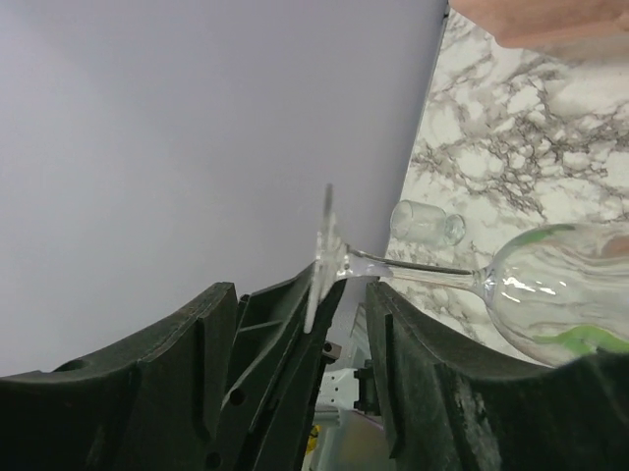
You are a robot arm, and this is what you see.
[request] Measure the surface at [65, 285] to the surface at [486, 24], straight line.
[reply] roughly 81.4 cm
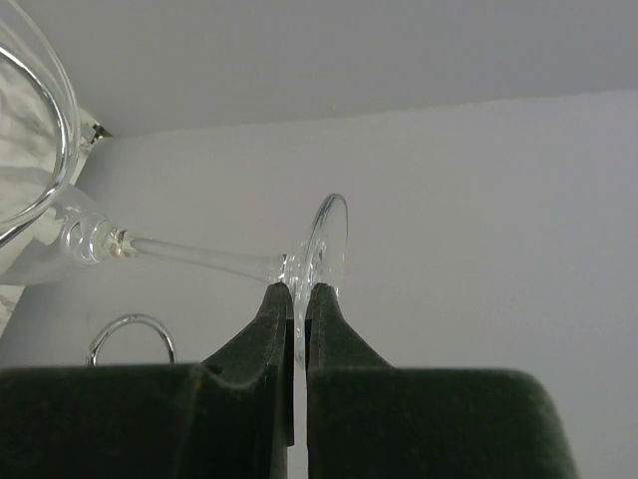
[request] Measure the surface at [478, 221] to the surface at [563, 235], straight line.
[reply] roughly 7.0 cm
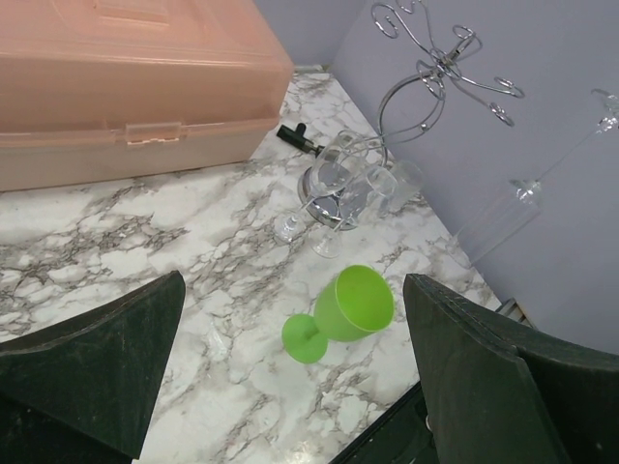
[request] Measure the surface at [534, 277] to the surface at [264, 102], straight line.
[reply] roughly 64.7 cm
